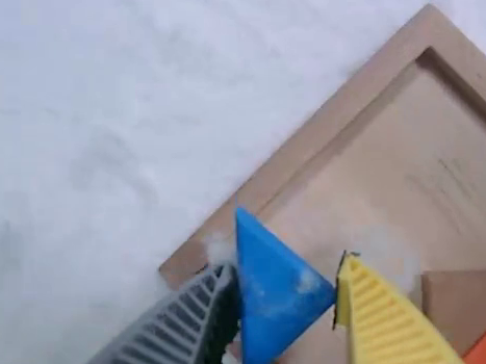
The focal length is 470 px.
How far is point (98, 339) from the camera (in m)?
0.162
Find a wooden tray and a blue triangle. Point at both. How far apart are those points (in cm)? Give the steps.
Wooden tray: pixel (429, 152), depth ≈ 14.9 cm
Blue triangle: pixel (285, 294), depth ≈ 11.8 cm
Offset across the image ≈ 6.0 cm
Depth offset = 14.9 − 11.8 = 3.1 cm
Total distance = √(offset across the image² + depth offset²) = √(6.0² + 3.1²) = 6.8 cm
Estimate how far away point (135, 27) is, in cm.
15.8
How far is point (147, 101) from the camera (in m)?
0.158
